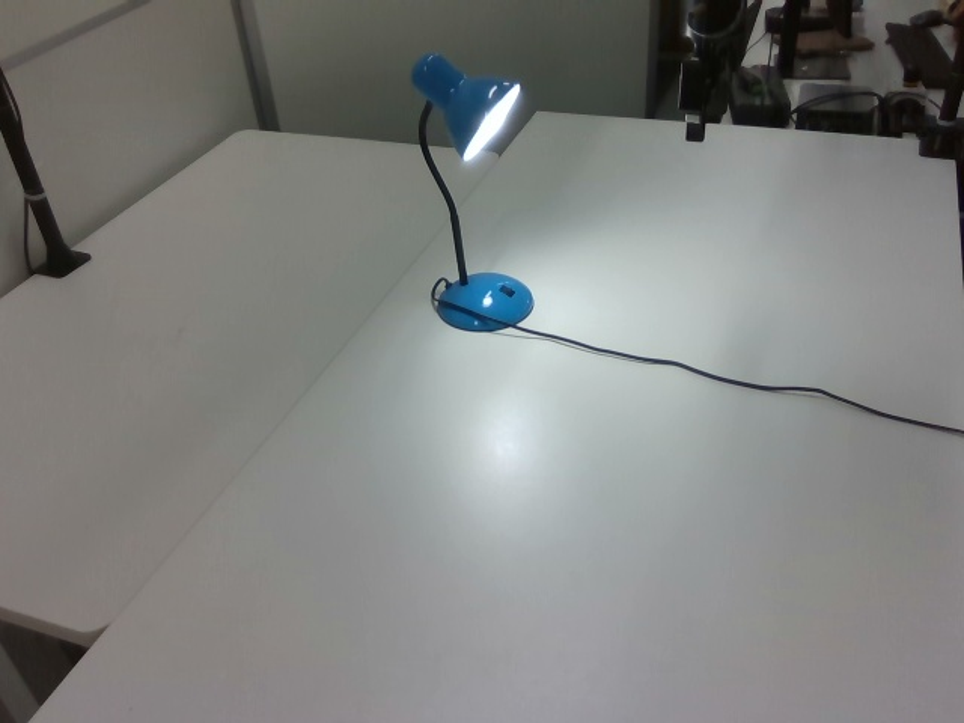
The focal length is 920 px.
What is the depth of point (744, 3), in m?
1.030
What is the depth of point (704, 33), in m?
1.037
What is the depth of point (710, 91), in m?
1.064
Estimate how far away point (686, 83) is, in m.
1.044
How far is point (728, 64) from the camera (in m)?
1.096
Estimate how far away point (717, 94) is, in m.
1.150
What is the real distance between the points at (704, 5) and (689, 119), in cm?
12.6
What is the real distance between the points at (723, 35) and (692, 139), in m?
0.121
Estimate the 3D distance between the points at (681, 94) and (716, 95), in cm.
12.3
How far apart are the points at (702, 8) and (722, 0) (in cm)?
2.2
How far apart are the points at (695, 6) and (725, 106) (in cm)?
16.3
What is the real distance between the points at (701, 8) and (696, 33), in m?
0.028
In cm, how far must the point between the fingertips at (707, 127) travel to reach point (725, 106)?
4.6
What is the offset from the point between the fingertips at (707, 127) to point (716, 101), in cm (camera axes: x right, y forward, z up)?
1.7, 2.2, 3.8
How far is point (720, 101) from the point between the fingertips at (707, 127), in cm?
4.7
